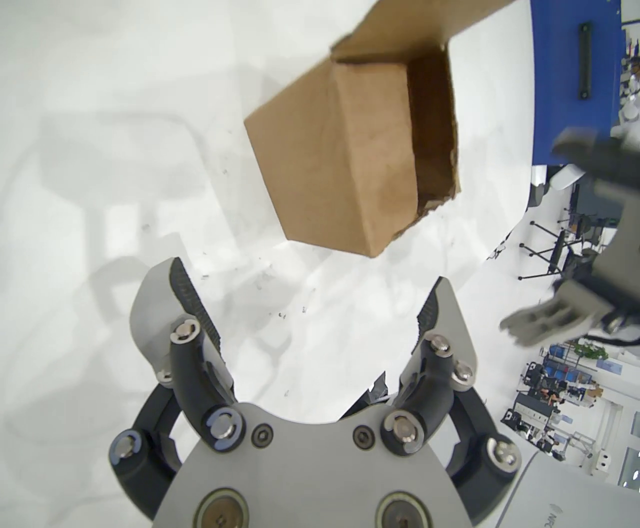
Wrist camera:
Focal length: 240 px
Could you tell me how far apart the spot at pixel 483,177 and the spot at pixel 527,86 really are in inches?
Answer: around 9.5 inches
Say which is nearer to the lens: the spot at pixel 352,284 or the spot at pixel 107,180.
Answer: the spot at pixel 107,180
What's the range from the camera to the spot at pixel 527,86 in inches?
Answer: around 15.5 inches
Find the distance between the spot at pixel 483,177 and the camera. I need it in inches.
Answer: around 13.7 inches
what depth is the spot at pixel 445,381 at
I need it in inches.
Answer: around 2.8 inches
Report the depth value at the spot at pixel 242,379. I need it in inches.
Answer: around 6.9 inches
